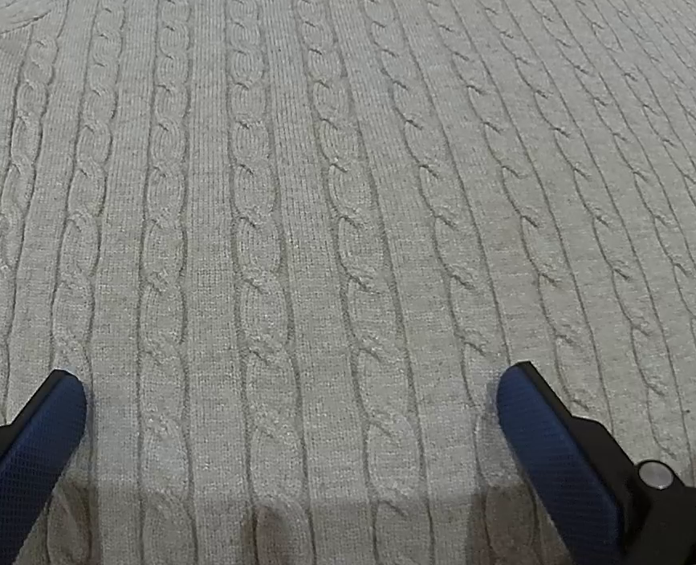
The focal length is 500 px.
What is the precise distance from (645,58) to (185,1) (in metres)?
0.21

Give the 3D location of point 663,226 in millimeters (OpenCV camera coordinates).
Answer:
(110, -16, 145)

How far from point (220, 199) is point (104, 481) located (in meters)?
0.08

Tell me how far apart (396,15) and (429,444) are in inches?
6.43

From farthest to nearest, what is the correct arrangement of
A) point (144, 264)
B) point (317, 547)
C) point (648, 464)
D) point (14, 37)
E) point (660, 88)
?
1. point (660, 88)
2. point (14, 37)
3. point (144, 264)
4. point (317, 547)
5. point (648, 464)

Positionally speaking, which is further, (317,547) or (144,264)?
(144,264)

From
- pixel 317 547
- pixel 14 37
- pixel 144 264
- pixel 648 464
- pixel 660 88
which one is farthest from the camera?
pixel 660 88

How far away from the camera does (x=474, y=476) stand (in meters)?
0.11

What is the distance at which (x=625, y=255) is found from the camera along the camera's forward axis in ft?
0.46

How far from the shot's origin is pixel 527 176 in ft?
0.49

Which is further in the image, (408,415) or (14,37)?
(14,37)

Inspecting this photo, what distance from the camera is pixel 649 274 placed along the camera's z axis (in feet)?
0.45

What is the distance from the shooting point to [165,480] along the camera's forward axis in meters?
0.10

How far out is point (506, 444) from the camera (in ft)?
0.37

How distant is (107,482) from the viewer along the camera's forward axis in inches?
3.98

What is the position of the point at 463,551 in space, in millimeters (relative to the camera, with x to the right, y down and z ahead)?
(28, 63, 102)

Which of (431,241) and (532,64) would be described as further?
(532,64)

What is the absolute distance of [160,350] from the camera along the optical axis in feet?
0.38

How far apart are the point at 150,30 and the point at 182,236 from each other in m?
0.10

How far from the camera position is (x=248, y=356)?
12.0cm

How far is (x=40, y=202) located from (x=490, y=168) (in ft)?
0.46

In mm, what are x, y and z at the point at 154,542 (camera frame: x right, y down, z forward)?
(-42, 61, 96)
